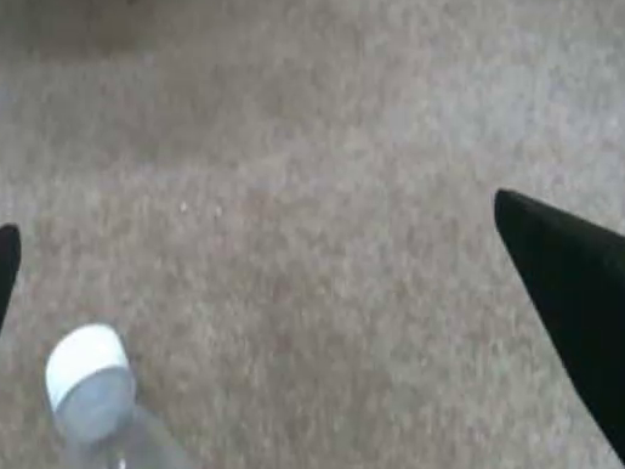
1. I want to know how far pixel x=163, y=123 is from the camera.
~13.2 inches
2. whether pixel x=398, y=433 is farther from the viewer than pixel x=419, y=202
Write 1 for yes and 0 for no.
0
3. If you measured straight from pixel x=398, y=433 to pixel x=41, y=467 with a ruler, what would you get?
~5.9 inches
4. Which of pixel x=149, y=39 and pixel x=41, y=467 is at the greater distance from the camera?
Pixel x=149, y=39
5. Please determine whether pixel x=289, y=15 is closer to the camera than pixel x=114, y=288. Write 1 for yes and 0 for no.
0
6. What's the as-the-crow-flies distance from pixel x=289, y=15 to pixel x=149, y=39?
~3.9 inches
7. Between pixel x=163, y=123 and pixel x=114, y=288, how far is it?
~3.5 inches
